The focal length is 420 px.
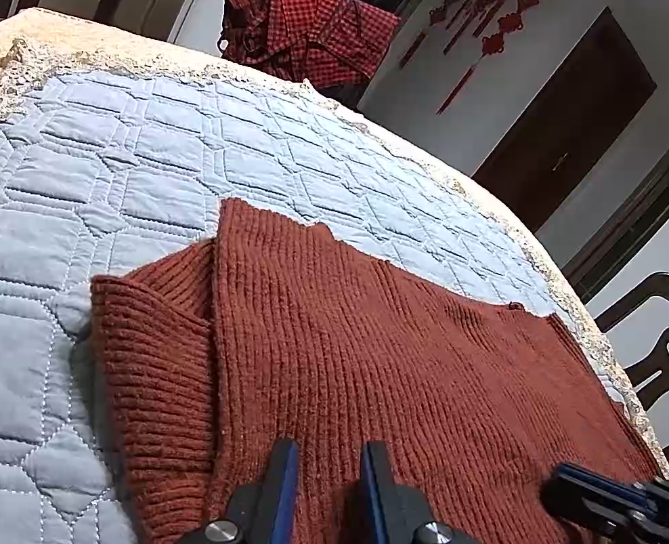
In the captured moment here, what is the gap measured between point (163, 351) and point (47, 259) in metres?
0.071

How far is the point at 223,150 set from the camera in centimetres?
28.5

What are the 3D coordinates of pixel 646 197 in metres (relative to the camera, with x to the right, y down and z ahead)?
(2.165, -0.629, 2.299)

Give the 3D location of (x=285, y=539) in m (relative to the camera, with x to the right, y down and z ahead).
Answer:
(-0.010, 0.055, 0.073)

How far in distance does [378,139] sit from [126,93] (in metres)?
0.348

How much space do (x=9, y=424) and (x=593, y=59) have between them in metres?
2.967

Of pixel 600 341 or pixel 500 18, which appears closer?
pixel 600 341

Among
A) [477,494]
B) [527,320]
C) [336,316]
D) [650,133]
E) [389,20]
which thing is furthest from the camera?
[650,133]

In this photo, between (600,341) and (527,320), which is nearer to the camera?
(527,320)

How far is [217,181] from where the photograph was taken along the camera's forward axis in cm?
24.8

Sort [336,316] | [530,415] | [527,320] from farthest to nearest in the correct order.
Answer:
[527,320]
[530,415]
[336,316]

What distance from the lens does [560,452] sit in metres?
0.185

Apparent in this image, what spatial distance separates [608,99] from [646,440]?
2929mm

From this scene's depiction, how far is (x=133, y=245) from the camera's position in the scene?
0.169 metres

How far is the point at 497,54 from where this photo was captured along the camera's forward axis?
7.650 ft

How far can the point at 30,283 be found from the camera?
0.407 feet

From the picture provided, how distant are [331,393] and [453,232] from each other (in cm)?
30.9

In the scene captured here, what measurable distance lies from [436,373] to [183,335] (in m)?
0.112

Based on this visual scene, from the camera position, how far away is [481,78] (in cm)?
242.5

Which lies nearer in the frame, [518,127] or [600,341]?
[600,341]

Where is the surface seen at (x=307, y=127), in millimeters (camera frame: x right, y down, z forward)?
(-28, -155, 426)

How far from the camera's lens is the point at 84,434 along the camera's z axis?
3.90 inches

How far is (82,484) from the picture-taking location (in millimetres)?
88
